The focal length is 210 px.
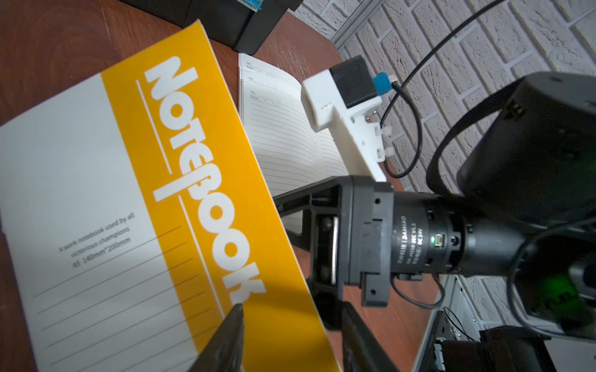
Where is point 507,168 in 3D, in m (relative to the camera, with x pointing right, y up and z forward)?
(0.116, 0.012, 0.113)

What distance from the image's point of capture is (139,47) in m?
0.21

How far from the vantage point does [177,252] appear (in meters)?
0.10

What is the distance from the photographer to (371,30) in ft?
2.16

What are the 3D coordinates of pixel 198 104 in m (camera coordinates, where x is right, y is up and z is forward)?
(-0.053, 0.046, 0.117)

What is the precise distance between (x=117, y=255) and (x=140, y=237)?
0.52 inches

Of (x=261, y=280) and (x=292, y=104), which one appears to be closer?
(x=261, y=280)

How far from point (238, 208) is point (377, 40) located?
76.3 centimetres

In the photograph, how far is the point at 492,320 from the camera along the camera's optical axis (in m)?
0.52

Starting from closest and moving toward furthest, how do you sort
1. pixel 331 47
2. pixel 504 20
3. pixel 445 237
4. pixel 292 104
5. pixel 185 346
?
pixel 185 346 < pixel 445 237 < pixel 292 104 < pixel 504 20 < pixel 331 47

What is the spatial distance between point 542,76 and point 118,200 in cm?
22.1

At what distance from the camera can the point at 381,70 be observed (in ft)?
2.14

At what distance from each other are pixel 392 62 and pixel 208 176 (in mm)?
717

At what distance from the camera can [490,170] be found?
4.73 inches

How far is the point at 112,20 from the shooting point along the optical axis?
0.20 meters

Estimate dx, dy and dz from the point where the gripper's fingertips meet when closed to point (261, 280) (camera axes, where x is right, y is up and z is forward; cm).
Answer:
(-1.5, 1.1, 0.4)

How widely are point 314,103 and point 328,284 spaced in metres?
0.11

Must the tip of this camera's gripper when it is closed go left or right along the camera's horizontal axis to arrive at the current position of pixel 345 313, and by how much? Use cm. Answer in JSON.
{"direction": "right", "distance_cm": 2.1}

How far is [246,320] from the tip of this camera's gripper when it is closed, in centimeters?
2.2

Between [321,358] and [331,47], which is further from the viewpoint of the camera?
[331,47]

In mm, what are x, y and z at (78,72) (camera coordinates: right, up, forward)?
(-173, 90, 168)

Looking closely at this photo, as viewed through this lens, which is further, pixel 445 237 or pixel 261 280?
pixel 445 237

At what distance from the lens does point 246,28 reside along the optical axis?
0.884 feet

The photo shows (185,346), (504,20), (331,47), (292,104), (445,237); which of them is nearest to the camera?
(185,346)

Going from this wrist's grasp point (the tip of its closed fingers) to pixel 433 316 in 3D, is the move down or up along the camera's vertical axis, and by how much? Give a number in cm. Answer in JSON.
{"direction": "down", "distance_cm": 17.2}

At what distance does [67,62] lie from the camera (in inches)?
6.51

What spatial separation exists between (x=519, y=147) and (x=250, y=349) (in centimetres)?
16.1
